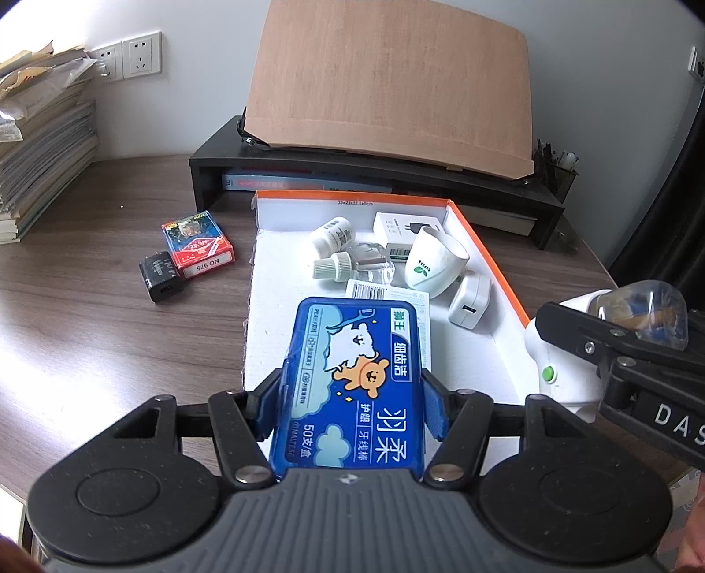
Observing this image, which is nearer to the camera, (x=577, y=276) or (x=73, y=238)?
(x=73, y=238)

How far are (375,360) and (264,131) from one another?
322mm

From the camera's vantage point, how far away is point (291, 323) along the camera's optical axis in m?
0.274

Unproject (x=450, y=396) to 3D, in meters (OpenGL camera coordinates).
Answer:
(0.034, -0.033, -0.107)

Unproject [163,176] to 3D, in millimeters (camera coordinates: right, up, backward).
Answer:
(-308, 204, -448)

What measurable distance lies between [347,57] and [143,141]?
42.7 cm

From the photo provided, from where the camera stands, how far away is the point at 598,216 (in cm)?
61.1

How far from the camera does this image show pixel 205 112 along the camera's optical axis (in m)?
0.470

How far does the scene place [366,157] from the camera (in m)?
0.361

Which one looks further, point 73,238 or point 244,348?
point 73,238

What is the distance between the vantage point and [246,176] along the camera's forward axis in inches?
15.95

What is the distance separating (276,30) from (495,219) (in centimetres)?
40.2

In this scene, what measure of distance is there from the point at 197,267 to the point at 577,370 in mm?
313

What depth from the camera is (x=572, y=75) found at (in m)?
0.396

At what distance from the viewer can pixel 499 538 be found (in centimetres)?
4.1

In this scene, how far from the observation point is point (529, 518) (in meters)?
0.043

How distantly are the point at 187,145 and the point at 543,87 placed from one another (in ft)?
2.178

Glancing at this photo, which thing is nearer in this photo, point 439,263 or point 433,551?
point 433,551

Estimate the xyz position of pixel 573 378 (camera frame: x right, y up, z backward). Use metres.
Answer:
(0.106, -0.037, -0.128)

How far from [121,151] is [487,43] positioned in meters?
0.687

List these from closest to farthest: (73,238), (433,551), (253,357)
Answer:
(433,551), (253,357), (73,238)

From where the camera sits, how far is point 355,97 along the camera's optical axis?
0.352 metres

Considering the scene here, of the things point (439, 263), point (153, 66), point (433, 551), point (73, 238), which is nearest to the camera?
point (433, 551)
